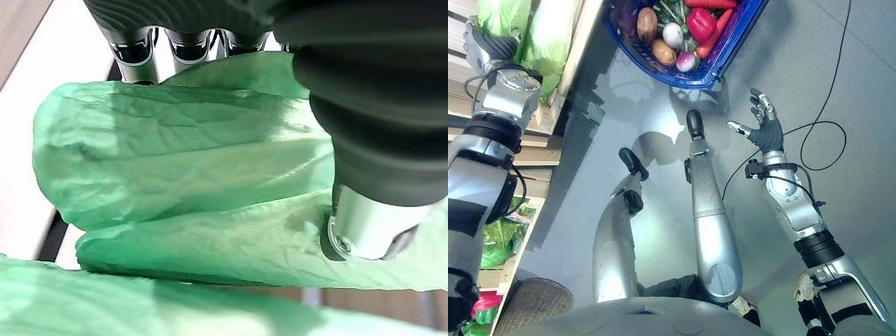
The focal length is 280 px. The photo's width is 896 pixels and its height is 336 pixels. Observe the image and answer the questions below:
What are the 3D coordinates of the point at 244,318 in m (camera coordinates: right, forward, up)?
(0.007, 0.099, -0.054)

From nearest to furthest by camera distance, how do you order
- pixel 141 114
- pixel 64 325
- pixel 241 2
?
1. pixel 241 2
2. pixel 64 325
3. pixel 141 114

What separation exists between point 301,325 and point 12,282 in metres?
0.104

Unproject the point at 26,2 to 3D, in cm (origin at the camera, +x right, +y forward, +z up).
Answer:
(-12.3, 17.3, 10.3)

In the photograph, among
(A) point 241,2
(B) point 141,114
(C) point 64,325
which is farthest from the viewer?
(B) point 141,114

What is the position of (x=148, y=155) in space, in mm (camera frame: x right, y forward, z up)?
(-29, 106, 4)

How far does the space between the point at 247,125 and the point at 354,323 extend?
0.298ft

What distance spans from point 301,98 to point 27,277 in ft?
0.407

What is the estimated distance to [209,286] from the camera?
106mm

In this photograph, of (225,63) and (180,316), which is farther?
(225,63)

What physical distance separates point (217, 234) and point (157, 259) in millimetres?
24

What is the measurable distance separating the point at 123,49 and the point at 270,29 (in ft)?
0.187

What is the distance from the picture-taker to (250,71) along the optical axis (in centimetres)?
11.8

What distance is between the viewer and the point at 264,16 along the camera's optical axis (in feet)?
0.208

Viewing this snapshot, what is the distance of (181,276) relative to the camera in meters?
0.105

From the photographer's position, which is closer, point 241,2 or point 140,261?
point 241,2

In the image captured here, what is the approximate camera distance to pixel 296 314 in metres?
0.106

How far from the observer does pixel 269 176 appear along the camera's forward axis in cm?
10.6

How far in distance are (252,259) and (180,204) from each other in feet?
0.110

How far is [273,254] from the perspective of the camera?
0.333 ft

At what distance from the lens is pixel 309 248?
0.329 feet

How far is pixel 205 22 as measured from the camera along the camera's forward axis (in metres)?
0.080

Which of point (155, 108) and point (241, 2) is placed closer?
point (241, 2)
